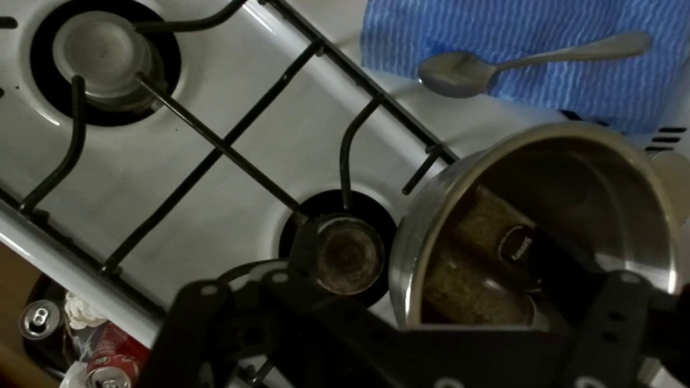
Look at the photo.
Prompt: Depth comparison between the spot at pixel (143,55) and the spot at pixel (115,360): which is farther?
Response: the spot at pixel (115,360)

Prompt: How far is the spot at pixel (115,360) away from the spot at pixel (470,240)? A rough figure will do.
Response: 44 cm

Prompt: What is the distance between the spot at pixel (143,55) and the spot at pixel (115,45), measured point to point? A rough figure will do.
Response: 2 cm

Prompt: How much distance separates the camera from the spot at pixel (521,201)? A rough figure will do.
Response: 26 cm

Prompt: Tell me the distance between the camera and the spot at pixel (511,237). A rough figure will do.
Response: 25 cm

